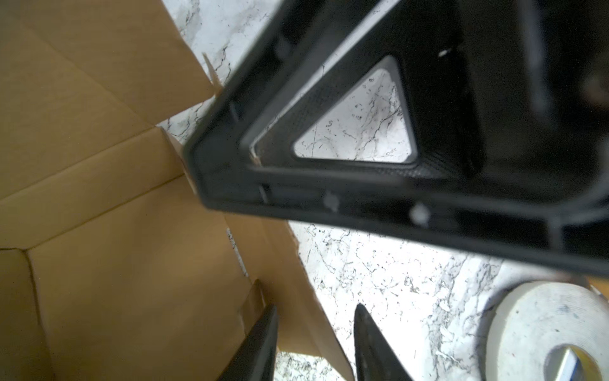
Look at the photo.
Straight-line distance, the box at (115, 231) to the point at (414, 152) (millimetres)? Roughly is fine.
About 211 mm.
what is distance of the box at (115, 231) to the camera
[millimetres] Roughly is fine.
About 163 mm.
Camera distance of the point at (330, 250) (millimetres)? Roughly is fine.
About 171 mm.
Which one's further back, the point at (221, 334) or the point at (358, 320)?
The point at (221, 334).
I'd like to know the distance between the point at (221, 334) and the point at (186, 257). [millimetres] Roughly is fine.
About 60 mm.
